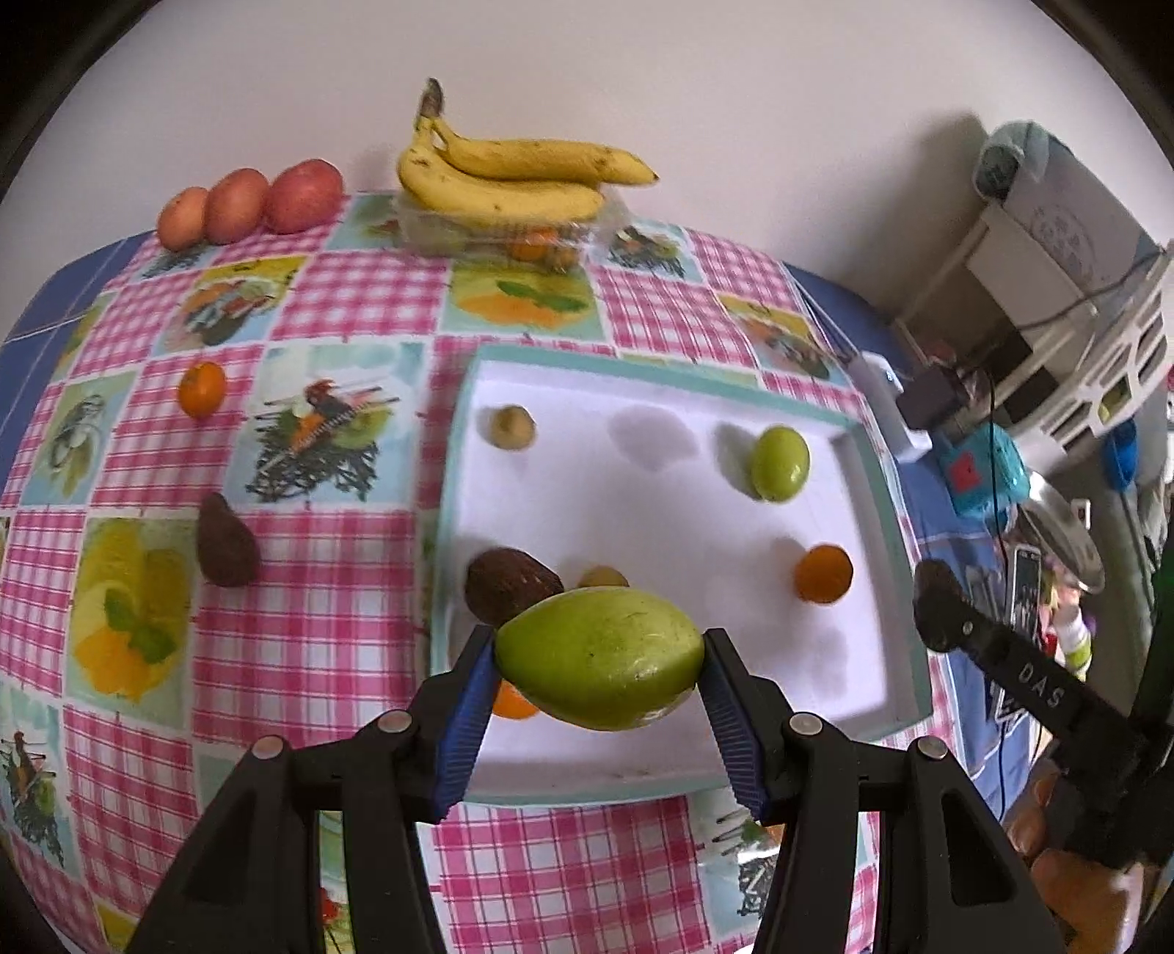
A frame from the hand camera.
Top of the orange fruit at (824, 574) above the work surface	0.033 m
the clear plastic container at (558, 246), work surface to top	0.049 m
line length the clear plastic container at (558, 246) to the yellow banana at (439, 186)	0.105 m
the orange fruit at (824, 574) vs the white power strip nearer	the orange fruit
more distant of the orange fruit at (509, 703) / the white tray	the white tray
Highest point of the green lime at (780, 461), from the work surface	0.040 m
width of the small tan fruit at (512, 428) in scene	0.024 m
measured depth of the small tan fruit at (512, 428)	0.224 m
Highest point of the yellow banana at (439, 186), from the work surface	0.086 m
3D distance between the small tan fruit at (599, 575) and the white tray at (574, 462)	0.074 m
